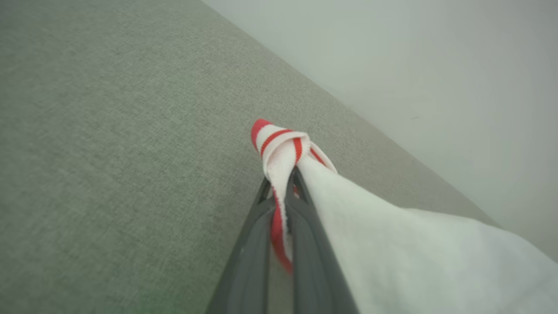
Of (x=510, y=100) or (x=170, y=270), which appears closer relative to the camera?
(x=170, y=270)

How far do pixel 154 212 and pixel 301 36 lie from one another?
1.322 feet

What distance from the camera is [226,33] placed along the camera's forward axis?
0.784 ft

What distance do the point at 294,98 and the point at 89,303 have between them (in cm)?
22.7

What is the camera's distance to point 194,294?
10.4 centimetres

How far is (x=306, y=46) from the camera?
0.399 m

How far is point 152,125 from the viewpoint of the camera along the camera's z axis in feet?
0.440

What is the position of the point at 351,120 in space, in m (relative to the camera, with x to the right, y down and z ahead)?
(0.101, -0.064, 0.293)

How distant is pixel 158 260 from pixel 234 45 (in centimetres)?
22.3

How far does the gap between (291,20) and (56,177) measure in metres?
0.412

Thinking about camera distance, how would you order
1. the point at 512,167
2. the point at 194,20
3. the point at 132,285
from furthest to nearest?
the point at 512,167
the point at 194,20
the point at 132,285

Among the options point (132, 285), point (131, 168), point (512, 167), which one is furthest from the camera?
point (512, 167)

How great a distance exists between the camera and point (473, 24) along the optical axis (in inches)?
11.95

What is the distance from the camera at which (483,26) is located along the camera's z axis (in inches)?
11.87

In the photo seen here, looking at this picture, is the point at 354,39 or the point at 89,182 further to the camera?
the point at 354,39

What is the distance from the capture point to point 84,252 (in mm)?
91

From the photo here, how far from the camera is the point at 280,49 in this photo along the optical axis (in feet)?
1.367

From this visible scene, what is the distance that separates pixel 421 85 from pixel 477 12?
0.415ft

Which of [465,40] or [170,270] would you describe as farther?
[465,40]

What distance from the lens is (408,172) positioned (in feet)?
0.993

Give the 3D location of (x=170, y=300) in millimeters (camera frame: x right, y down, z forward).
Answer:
(-52, 65, 98)

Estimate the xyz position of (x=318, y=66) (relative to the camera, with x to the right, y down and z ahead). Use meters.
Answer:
(0.077, -0.199, 0.419)

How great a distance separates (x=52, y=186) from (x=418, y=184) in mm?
373
